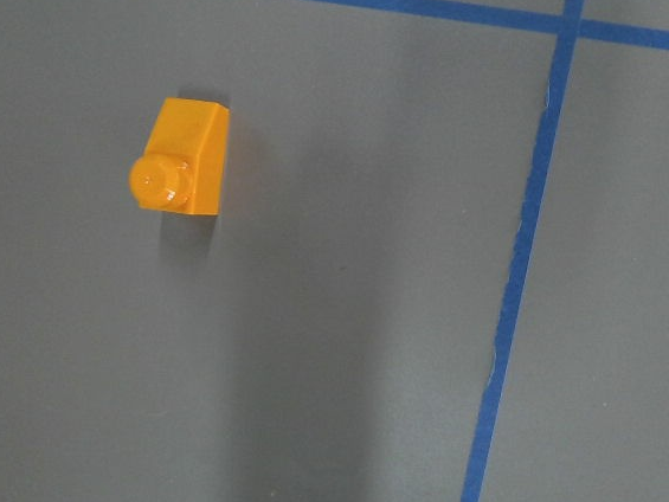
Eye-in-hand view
Distance from camera: which is greater, the surface at <193, 195> or the surface at <7, 174>? Answer in JSON. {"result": "surface at <7, 174>"}
depth from camera for the surface at <481, 496>
Give it in m. Answer in JSON. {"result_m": 0.318}
From where this photo was taken, how far away is the surface at <375, 355>? Give it in m. Answer in JSON. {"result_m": 0.320}
How much distance lies between the surface at <165, 386> and the surface at <666, 392>, point to point? Give it in m. Answer in JSON. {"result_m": 0.291}
camera to the surface at <173, 432> distance pls
Give it in m. Answer in JSON. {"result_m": 0.342}
please estimate depth for the surface at <666, 392>
Give it in m. Answer in JSON. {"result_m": 0.299}
From where this photo was taken, how far away is the surface at <165, 386>? Give it in m. Answer in JSON. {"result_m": 0.341}
